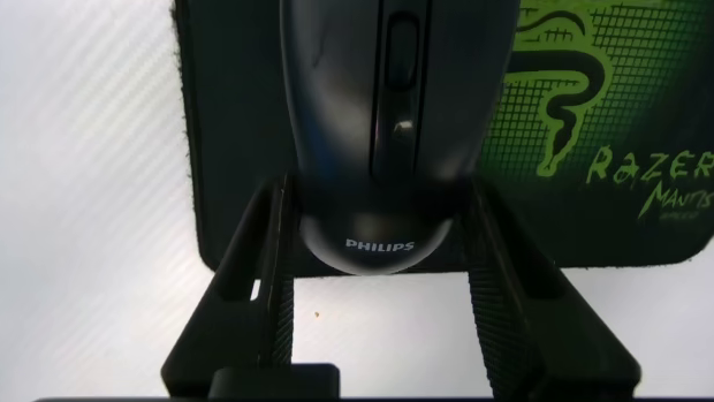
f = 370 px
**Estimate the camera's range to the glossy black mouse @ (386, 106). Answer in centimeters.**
around 8.9 cm

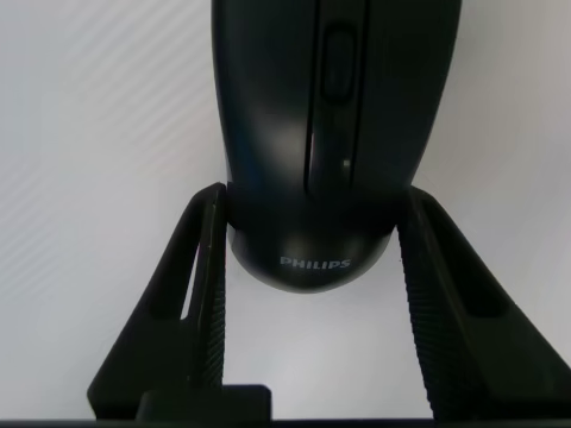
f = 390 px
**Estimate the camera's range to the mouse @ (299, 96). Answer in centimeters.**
around 8.9 cm

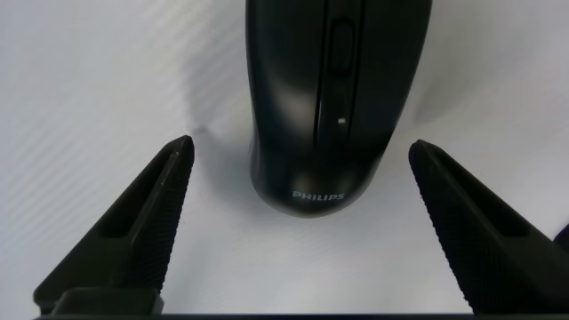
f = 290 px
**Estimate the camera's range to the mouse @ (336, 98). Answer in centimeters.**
around 9.3 cm

